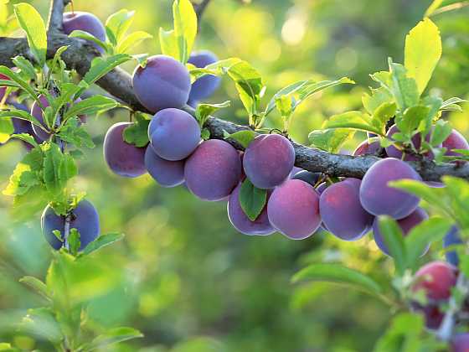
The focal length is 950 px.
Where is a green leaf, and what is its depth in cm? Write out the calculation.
Location: (337, 276)
Edge pixels: (296, 272), (378, 285)
Size in pixels = √((378 − 296)² + (285 − 272)²) = 83 px
Actual size ≈ 6.3 cm
Distance = focal length × actual size ÷ size in pixels = 950 × 6.3 ÷ 83 = 72.1 cm
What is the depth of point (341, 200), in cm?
82.2
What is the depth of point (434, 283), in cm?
71.9
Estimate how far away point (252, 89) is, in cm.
89.8
